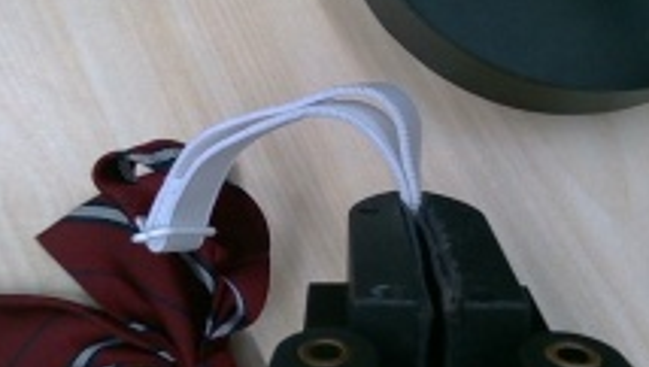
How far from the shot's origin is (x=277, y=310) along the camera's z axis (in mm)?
198

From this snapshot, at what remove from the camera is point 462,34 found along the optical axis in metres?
0.21

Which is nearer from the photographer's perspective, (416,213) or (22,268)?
(416,213)

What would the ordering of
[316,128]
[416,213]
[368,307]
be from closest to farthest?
[368,307] < [416,213] < [316,128]

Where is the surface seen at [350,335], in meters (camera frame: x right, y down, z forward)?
(0.003, 0.017, 0.074)

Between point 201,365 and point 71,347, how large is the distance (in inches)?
1.50

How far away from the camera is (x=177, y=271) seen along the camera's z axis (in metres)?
0.18

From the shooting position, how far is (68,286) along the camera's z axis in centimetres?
20.0

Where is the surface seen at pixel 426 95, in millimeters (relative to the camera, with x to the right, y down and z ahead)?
(32, -28, 207)

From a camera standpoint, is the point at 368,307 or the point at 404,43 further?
the point at 404,43

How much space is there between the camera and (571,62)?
0.21 m

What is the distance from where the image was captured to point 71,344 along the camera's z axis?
18.9 centimetres

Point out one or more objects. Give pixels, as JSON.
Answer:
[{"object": "dark red striped bow tie", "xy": [77, 350]}]

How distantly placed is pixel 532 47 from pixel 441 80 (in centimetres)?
3.1

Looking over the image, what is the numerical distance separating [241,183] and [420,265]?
125mm

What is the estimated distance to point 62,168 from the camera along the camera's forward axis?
20.5 cm

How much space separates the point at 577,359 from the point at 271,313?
13.7 cm

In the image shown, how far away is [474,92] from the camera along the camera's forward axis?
204 mm
